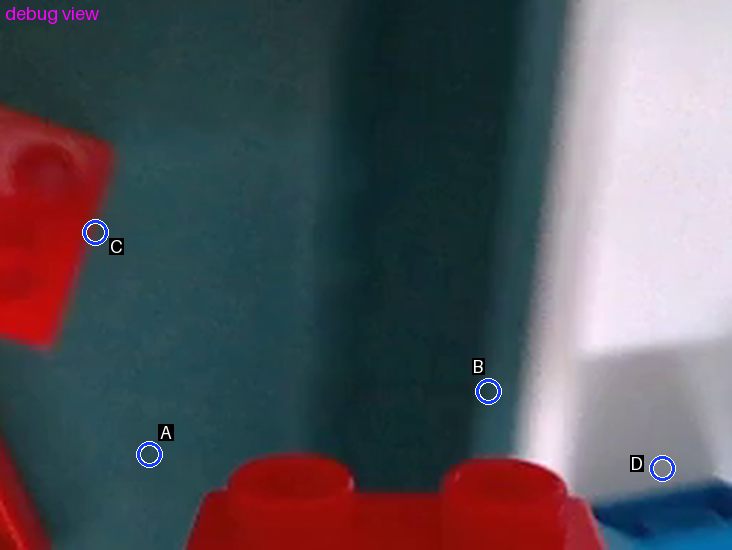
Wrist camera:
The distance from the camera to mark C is 18.5 cm.
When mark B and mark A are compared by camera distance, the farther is mark A.
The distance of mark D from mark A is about 9.3 cm.
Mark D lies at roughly 20.5 cm from the camera.
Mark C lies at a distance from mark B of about 8.0 cm.
